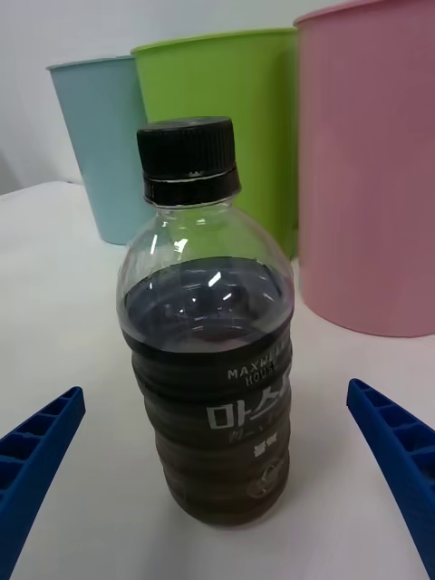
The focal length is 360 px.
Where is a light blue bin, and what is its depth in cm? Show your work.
Location: (101, 146)
Edges: (90, 61), (128, 241)
Size in the image = sqrt((128 - 90)**2 + (241 - 61)**2) = 184 px
Physical size ~ 21.6 cm
Distance from the camera = focal length * physical size / size in the image = 360 * 21.6 / 184 = 42.3 cm
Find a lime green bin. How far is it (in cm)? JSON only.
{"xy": [258, 118], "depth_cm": 31.0}
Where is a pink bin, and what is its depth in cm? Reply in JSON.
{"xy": [372, 172], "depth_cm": 23.3}
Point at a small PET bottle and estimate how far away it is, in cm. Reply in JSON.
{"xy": [210, 344], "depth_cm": 11.4}
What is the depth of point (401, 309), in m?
0.28
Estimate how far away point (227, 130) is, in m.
0.10
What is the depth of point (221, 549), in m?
0.17
